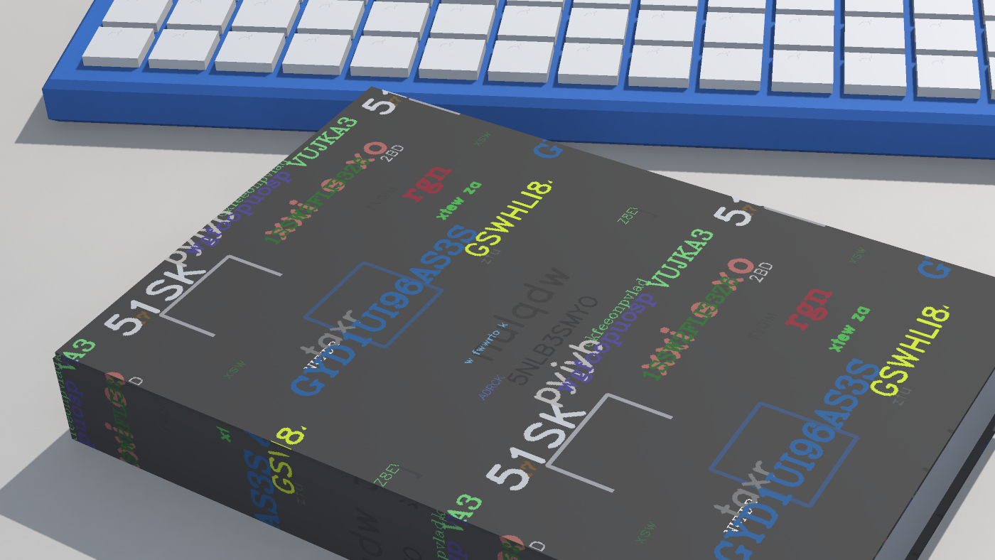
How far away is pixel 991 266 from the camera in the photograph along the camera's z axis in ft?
1.591

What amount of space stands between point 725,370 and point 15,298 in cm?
18.4

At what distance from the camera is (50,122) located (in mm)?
555

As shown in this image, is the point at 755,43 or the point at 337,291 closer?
the point at 337,291

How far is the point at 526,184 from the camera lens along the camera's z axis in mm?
478

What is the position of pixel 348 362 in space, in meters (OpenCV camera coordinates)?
(-0.032, 0.018, 0.428)

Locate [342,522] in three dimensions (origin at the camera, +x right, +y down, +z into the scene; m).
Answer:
(-0.032, 0.050, 0.410)

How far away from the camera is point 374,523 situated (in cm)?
40.4

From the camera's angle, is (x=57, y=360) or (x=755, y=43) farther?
(x=755, y=43)

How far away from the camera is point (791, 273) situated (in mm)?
446

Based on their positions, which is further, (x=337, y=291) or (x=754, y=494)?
(x=337, y=291)

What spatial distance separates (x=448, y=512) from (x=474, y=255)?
0.275ft

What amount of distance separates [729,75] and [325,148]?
0.112 metres

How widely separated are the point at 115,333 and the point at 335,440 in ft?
0.209

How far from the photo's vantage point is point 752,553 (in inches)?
14.89

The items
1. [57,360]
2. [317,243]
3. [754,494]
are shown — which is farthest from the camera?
[317,243]

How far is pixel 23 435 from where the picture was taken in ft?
1.483

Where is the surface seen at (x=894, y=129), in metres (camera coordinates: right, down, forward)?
(0.104, -0.039, 0.517)

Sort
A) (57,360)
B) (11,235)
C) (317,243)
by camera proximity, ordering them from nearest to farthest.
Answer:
(57,360), (317,243), (11,235)

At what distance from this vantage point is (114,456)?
44.5 centimetres

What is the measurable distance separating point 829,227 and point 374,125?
4.68 inches

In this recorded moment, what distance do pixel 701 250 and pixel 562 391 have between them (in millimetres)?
58

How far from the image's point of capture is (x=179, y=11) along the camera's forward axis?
0.567m
